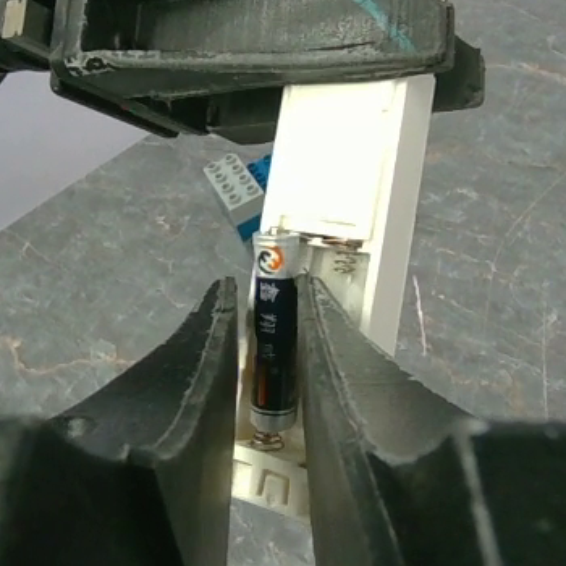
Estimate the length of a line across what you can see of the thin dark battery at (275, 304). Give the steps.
Physical span ≈ 4.2 cm
Edges: (274, 434), (276, 233)
Apparent span = √((276 − 274)² + (434 − 233)²) = 201 px
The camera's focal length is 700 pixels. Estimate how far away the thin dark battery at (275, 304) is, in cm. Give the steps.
Depth = focal length × physical span / apparent span = 700 × 4.2 / 201 = 14.6 cm
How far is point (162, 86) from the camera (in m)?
0.16
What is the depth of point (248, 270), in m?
0.57
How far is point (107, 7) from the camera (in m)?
0.16
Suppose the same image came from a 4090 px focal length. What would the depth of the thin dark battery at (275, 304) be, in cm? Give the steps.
Depth = focal length × physical span / apparent span = 4090 × 4.2 / 201 = 85.5 cm
